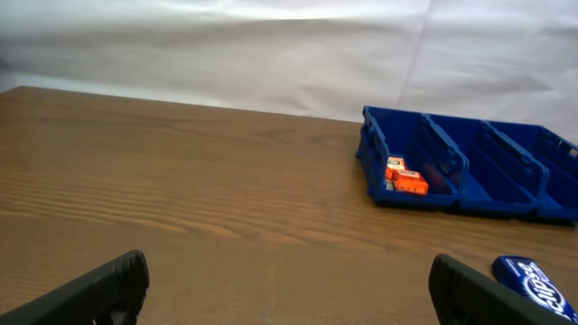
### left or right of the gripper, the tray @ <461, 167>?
Right

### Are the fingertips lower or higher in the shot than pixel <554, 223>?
Lower

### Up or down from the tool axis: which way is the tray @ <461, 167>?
Down

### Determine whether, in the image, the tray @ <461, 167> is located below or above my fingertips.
Above

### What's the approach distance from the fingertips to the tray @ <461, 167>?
256 mm

